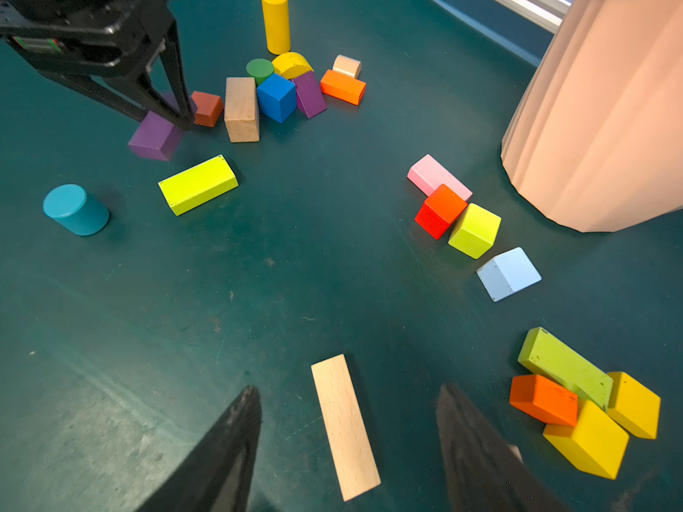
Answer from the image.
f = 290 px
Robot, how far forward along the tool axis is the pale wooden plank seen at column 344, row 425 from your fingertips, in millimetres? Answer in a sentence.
The remaining forward travel before the fingers are even with the pale wooden plank seen at column 344, row 425 is 58 millimetres.
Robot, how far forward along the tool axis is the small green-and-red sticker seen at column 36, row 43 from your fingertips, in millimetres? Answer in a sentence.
The remaining forward travel before the fingers are even with the small green-and-red sticker seen at column 36, row 43 is 133 millimetres.
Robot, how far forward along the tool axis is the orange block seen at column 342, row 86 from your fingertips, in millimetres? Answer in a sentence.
The remaining forward travel before the fingers are even with the orange block seen at column 342, row 86 is 323 millimetres.
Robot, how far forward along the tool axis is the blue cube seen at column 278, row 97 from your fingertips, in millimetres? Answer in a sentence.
The remaining forward travel before the fingers are even with the blue cube seen at column 278, row 97 is 271 millimetres.
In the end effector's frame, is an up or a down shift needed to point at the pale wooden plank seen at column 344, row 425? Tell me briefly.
Move the gripper down.
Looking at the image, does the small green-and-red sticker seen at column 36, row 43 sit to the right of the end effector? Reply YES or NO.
NO
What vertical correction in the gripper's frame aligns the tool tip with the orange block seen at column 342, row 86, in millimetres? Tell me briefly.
It's 89 millimetres up in the gripper's frame.
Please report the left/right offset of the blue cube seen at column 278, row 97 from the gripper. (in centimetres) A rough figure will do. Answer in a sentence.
The lateral shift required before the jaws line up with the blue cube seen at column 278, row 97 is 7 centimetres left.
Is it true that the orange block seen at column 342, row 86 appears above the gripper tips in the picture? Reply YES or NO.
YES.
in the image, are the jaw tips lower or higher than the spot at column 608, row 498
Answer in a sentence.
In the image, the jaw tips appear higher than the spot at column 608, row 498.
